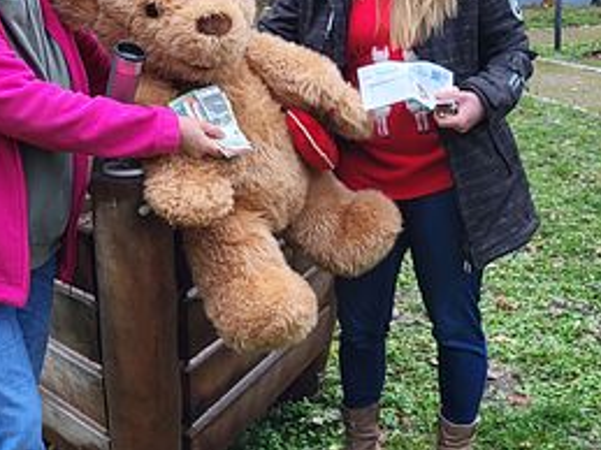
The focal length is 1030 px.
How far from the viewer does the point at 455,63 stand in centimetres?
261

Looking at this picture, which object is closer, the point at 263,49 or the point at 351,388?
the point at 263,49

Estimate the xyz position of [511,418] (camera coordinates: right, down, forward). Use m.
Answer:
(0.74, 0.68, 3.57)

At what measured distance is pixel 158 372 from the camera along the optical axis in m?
2.55

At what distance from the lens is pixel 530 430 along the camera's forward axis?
348 cm

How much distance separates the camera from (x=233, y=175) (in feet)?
7.81

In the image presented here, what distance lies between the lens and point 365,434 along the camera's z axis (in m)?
3.15

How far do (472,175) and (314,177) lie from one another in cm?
40

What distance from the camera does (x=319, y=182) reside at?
260cm

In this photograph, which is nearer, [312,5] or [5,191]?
[5,191]

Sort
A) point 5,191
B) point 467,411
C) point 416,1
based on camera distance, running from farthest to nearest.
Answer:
point 467,411 > point 416,1 > point 5,191

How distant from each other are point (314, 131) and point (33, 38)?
0.68 m

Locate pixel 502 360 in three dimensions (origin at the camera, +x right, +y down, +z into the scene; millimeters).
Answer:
(803, 539, 4064)

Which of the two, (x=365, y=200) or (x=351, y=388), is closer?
(x=365, y=200)

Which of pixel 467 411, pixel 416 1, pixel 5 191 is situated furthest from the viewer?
pixel 467 411

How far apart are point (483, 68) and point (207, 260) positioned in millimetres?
875

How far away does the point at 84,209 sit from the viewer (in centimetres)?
265

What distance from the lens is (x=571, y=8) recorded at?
20.8 metres

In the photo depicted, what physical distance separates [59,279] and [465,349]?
1112 mm

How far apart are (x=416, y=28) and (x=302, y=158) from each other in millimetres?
429

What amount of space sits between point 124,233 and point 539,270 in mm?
3154

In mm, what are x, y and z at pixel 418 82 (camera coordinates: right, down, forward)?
(284, -342, 2453)

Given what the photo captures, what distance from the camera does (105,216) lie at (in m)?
2.35
